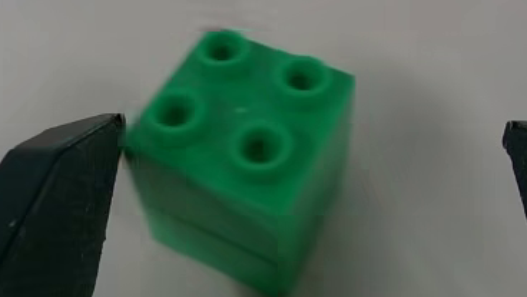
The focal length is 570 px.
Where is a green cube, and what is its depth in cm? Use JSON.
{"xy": [238, 149], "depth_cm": 9.7}
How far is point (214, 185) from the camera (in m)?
0.097
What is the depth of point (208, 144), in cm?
10.2
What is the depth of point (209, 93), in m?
0.109
